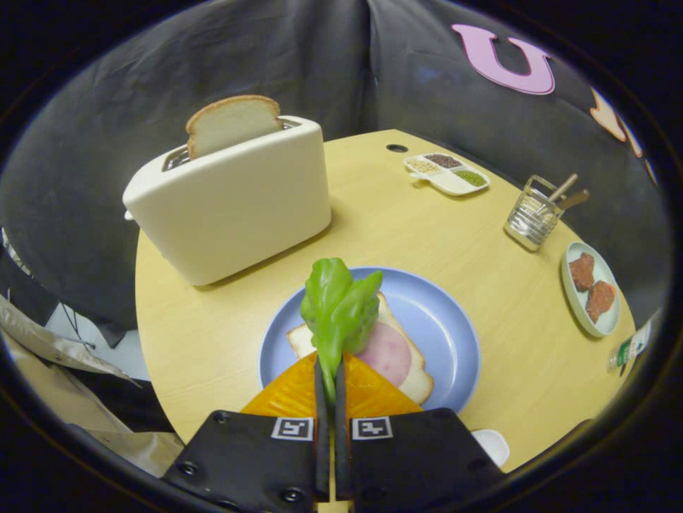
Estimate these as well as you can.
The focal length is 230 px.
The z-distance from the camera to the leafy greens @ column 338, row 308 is 5.6 in.
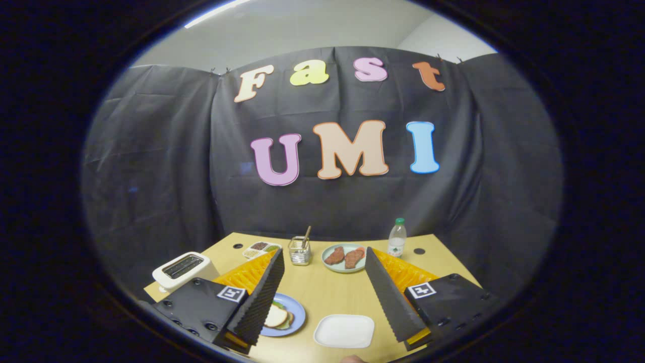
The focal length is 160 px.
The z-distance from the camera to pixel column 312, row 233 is 34.7 in.
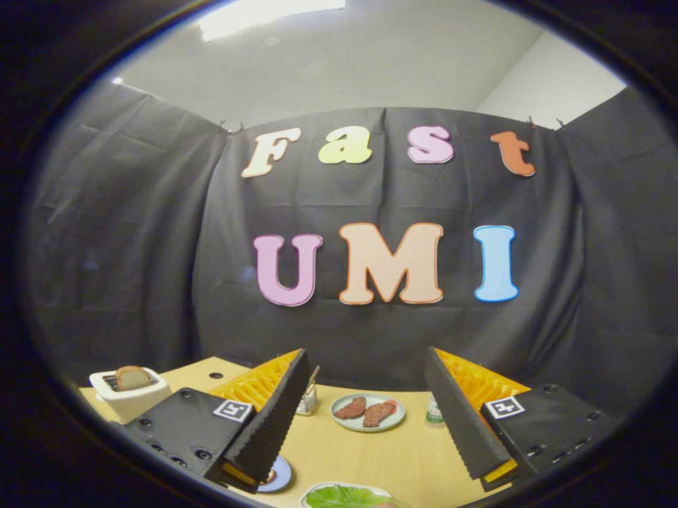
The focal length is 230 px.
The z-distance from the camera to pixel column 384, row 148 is 31.1 in.
